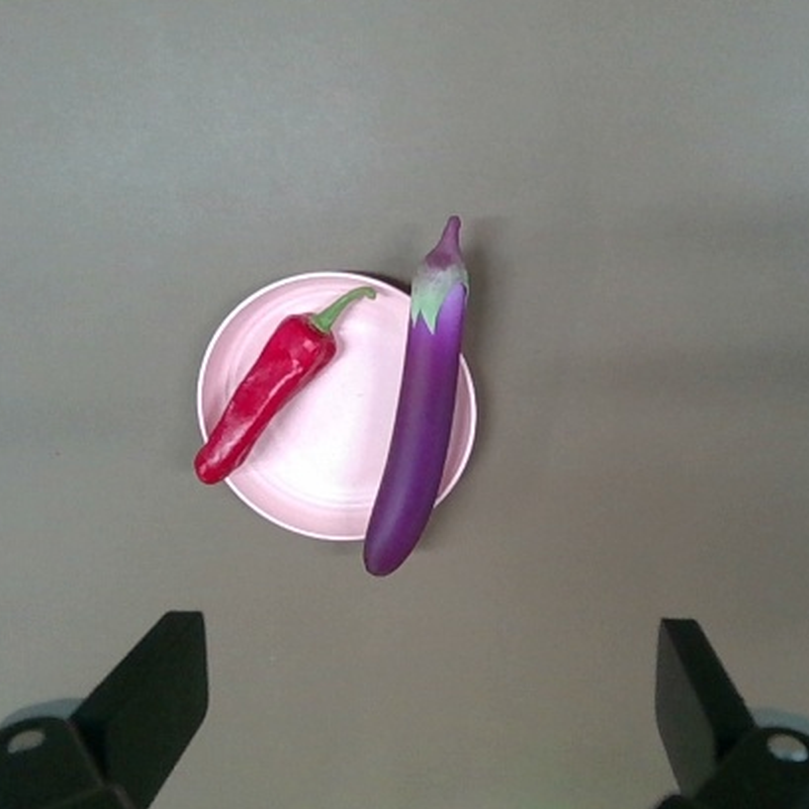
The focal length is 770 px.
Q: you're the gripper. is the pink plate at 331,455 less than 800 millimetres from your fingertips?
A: yes
